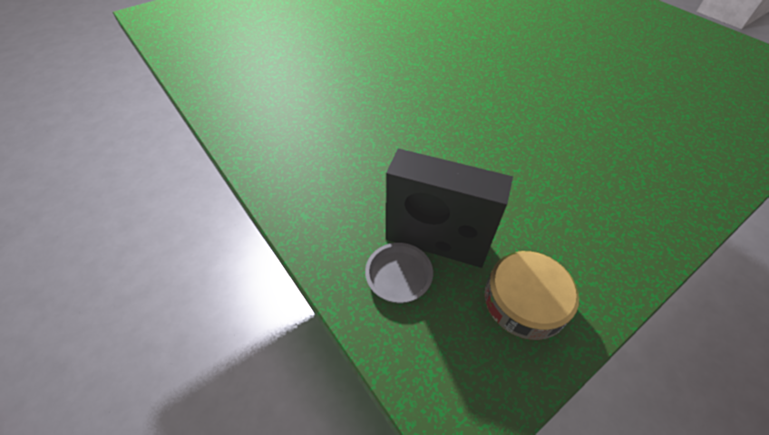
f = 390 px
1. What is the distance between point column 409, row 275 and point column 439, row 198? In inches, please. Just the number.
3.7
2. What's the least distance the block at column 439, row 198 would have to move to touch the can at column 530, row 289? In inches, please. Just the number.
0.5
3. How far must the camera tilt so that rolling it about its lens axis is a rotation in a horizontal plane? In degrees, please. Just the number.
37
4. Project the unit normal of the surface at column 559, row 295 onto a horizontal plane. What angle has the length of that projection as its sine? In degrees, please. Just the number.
0
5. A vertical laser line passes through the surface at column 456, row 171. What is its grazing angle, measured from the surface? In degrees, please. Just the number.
90
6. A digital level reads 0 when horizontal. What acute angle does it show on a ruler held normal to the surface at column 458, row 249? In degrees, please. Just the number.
0
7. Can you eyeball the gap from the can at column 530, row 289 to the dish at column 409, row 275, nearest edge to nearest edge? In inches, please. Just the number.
2.2
